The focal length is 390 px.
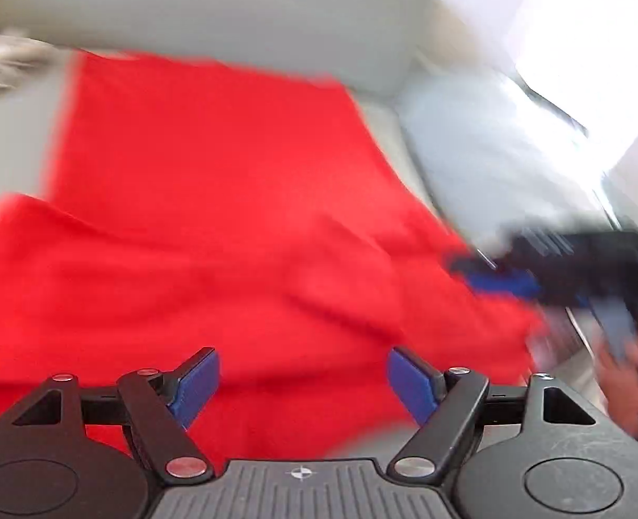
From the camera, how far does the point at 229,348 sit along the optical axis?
201 mm

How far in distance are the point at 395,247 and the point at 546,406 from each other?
25.8 centimetres

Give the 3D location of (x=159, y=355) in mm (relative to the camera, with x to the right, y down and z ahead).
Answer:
(-81, 49, 180)

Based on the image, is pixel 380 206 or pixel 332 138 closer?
pixel 380 206

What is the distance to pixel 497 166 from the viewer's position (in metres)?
0.465

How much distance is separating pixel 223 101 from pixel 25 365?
37.1cm

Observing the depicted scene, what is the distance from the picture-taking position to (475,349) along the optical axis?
276mm

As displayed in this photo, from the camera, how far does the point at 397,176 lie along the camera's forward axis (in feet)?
1.468

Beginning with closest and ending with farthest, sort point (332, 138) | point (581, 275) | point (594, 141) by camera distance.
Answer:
point (581, 275)
point (332, 138)
point (594, 141)

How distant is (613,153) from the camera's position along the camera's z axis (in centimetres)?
98.3

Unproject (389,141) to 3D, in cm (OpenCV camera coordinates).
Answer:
(9.8, -16.1, 50.7)

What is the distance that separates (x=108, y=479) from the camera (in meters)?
0.049

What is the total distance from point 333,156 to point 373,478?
38.8 centimetres

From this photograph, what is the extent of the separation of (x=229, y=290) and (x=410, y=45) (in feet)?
1.818

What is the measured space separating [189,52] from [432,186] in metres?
0.408

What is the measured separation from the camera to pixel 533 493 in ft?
0.153

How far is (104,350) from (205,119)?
290 millimetres

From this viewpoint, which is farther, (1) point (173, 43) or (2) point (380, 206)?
(1) point (173, 43)

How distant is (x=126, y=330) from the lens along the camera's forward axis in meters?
0.181

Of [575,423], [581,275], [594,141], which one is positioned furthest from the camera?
[594,141]

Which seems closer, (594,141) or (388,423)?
(388,423)

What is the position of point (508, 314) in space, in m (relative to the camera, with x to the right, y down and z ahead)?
(0.169, 0.049, 0.310)

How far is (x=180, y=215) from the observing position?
27.3cm
